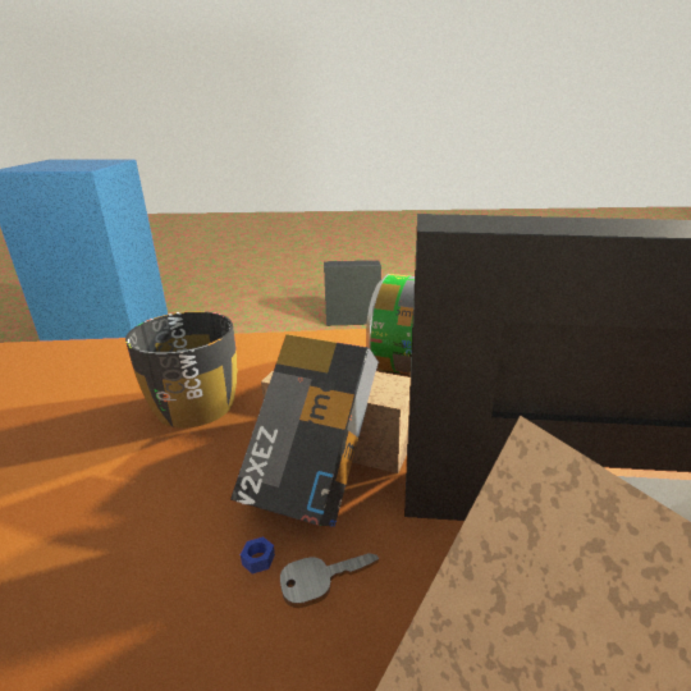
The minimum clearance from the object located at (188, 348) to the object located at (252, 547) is 10.7 centimeters.
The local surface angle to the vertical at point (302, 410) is 47°.
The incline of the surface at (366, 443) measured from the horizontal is 90°.
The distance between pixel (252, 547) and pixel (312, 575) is 3.2 centimeters.
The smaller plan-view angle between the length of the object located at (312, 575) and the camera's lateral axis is 17°.
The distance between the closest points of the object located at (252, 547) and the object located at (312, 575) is 0.7 centimeters.
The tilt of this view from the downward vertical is 63°.
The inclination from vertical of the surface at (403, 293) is 61°.
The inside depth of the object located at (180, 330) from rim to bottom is 5.4 centimeters.
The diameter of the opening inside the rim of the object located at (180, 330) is 6.1 centimeters.
